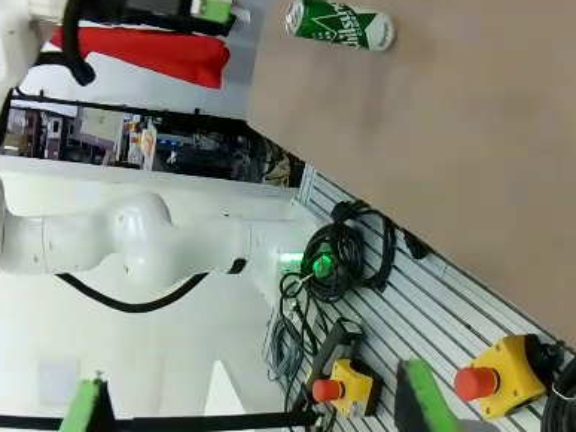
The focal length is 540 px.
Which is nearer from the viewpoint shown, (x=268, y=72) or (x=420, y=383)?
(x=420, y=383)

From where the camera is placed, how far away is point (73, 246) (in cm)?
85.5

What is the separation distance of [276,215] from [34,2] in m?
1.803

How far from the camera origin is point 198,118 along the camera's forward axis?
133.14 inches

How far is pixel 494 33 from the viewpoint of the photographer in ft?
1.615

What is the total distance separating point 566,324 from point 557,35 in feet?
0.818

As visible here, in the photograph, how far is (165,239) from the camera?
926mm

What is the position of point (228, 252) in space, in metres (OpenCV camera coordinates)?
(-0.113, 0.069, 1.015)

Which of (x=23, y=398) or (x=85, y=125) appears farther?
(x=85, y=125)

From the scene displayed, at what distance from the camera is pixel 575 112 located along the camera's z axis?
40.3cm

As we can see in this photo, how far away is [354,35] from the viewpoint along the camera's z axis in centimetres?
64.1

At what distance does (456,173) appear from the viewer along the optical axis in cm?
54.2

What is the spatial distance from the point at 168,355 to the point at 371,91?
1.688 meters

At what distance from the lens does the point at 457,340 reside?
708mm

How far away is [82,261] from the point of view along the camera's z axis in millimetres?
873

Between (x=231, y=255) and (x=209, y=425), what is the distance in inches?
15.27

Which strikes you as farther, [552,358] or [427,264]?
[427,264]

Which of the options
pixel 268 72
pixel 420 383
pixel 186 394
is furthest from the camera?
pixel 186 394

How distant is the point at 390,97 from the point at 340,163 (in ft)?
0.468

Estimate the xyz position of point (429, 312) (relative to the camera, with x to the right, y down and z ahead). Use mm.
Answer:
(210, 142, 769)

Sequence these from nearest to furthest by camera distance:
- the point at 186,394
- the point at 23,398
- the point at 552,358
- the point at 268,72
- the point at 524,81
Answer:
the point at 524,81 < the point at 552,358 < the point at 268,72 < the point at 23,398 < the point at 186,394

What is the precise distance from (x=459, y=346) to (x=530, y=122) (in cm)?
36.7

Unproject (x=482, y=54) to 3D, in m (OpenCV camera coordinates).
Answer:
(0.201, -0.165, 0.509)
